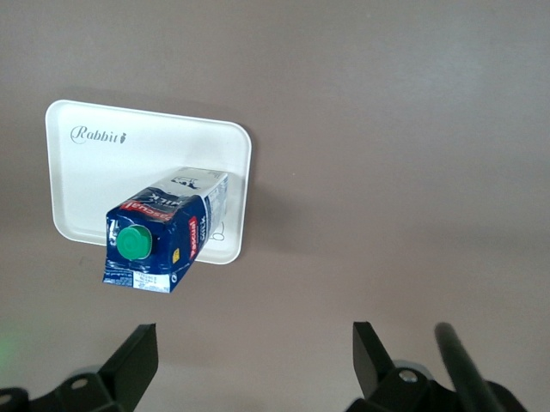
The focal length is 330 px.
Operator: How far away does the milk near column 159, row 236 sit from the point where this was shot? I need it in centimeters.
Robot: 30.9 cm.
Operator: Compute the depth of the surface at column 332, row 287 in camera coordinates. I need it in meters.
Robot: 0.528 m.
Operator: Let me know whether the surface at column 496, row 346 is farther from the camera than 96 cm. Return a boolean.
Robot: False
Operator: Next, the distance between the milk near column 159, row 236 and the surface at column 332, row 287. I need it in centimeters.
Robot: 31.1 cm.
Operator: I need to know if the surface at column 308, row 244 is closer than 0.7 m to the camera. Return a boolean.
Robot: True
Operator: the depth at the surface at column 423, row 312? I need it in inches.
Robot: 20.7 in.
